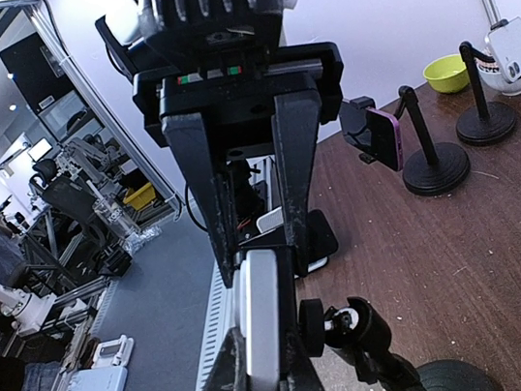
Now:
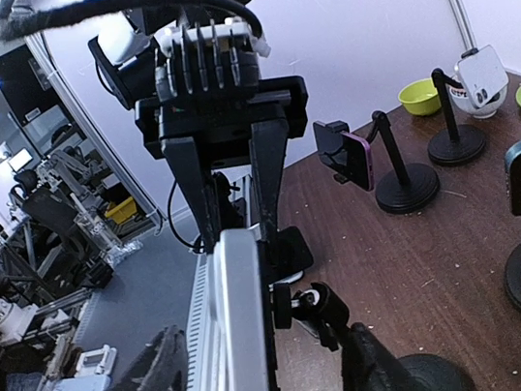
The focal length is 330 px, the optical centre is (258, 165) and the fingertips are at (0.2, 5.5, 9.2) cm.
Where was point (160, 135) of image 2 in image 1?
[161, 111]
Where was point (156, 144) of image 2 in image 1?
[158, 127]
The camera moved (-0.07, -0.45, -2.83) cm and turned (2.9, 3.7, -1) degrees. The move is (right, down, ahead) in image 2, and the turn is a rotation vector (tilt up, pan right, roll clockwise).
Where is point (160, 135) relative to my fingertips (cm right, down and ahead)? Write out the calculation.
Match in image 1: (161, 111)
Lens distortion: small
With the camera's turn undone = (161, 111) rotated by (-2.9, -3.7, 1) degrees = (139, 125)
Parallax in x = 139 − 160 = -21 px
Pixels from centre = 139 − 258 = -119 px
Depth = (focal length × move right − pixels from centre × move ahead) ÷ parallax = (330 × (-0.07) − (-119) × (-2.83)) ÷ (-21) = (-23.1 − 336.77) ÷ (-21) = -359.87 ÷ (-21) = 17.1 cm
Right of the camera ≈ -5.3 cm
Down from the camera ≈ -1.6 cm
From the fingertips = (right, down, depth) − fingertips = (-5.3, -1.6, 17.1) − (0.2, 5.5, 9.2) = (-5.5, -7.1, 7.9) cm
Would closing now pinch that exact spot? no
